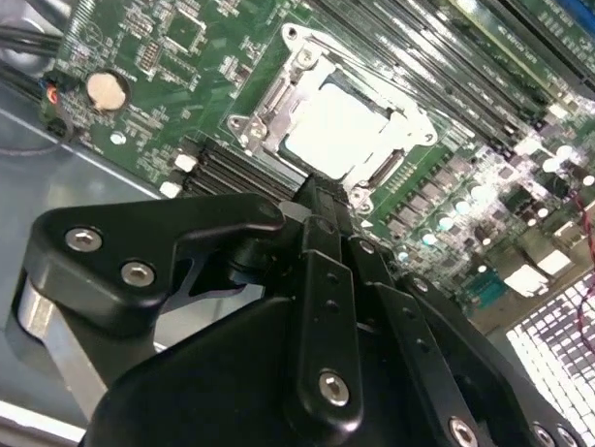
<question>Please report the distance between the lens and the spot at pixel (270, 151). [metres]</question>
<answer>0.224 metres</answer>
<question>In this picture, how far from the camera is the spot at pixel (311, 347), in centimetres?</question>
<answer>7.1 centimetres</answer>
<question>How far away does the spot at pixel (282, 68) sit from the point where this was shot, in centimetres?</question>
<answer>19.9 centimetres</answer>
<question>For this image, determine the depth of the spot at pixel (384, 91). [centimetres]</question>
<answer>20.6 centimetres</answer>
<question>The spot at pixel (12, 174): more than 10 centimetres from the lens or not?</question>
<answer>yes</answer>
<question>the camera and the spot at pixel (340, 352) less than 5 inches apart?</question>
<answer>yes</answer>
